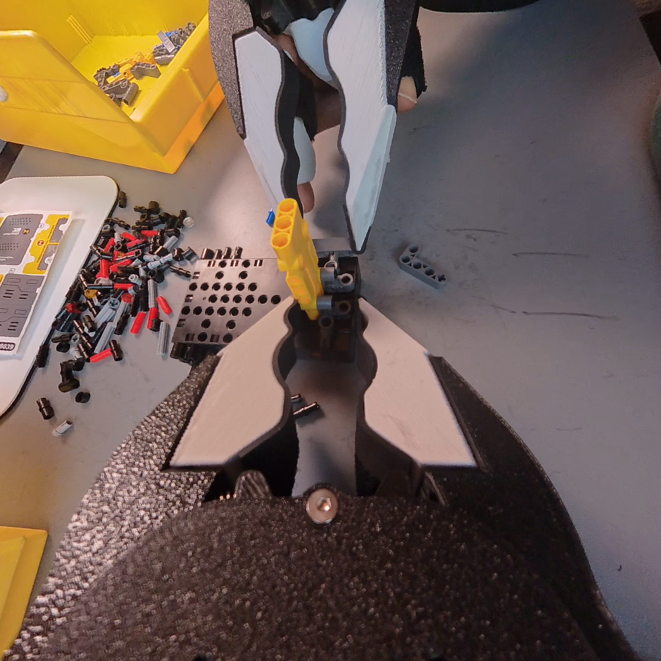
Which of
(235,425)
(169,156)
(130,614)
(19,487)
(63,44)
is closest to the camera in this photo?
(130,614)

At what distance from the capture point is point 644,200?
6.27 inches

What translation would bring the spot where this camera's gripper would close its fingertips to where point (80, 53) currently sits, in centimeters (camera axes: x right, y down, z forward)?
(-31.7, -33.8, 19.9)

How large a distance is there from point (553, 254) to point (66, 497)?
12.73 inches

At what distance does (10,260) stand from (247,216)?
0.21 metres

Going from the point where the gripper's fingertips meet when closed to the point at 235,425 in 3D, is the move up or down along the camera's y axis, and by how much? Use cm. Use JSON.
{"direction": "down", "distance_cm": 3.9}

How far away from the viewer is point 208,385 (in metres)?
0.08

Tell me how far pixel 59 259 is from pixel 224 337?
0.20 m

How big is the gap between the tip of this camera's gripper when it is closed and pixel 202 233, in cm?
13.6

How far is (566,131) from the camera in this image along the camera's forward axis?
0.604ft

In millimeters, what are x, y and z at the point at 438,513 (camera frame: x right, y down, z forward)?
(20, 34, 51)

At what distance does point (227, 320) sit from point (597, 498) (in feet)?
0.65

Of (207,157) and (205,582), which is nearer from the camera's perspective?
(205,582)

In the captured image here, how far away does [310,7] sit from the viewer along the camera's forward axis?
0.416 ft

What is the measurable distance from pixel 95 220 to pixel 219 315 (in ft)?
0.60

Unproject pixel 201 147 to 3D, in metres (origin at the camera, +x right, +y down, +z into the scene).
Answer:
(-0.118, -0.167, 0.253)

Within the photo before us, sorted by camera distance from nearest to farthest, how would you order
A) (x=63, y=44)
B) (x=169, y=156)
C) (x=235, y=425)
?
(x=235, y=425)
(x=169, y=156)
(x=63, y=44)

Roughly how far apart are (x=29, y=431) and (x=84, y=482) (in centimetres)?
6.3

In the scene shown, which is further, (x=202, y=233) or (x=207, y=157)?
(x=207, y=157)

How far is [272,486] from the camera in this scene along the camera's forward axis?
5.79 inches

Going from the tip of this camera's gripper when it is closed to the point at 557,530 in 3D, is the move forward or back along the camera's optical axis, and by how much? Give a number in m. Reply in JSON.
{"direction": "back", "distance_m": 0.100}

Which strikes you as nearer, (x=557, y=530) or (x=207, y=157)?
(x=557, y=530)

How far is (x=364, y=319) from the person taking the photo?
0.396 ft

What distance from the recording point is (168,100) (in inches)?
8.11

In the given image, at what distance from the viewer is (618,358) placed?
0.450 feet

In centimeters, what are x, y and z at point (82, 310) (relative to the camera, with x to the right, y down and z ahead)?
(-19.1, -1.6, 21.4)

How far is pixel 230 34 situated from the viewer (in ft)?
0.43
